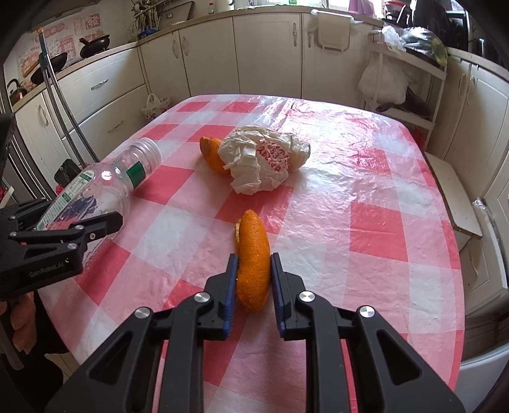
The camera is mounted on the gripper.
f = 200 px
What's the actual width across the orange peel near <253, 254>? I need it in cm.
1.9 centimetres.
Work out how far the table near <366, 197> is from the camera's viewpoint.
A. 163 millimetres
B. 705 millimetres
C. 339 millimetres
A. 163 millimetres
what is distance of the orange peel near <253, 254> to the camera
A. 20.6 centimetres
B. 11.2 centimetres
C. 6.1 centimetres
B. 11.2 centimetres
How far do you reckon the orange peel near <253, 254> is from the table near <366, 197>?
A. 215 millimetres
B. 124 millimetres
B. 124 millimetres
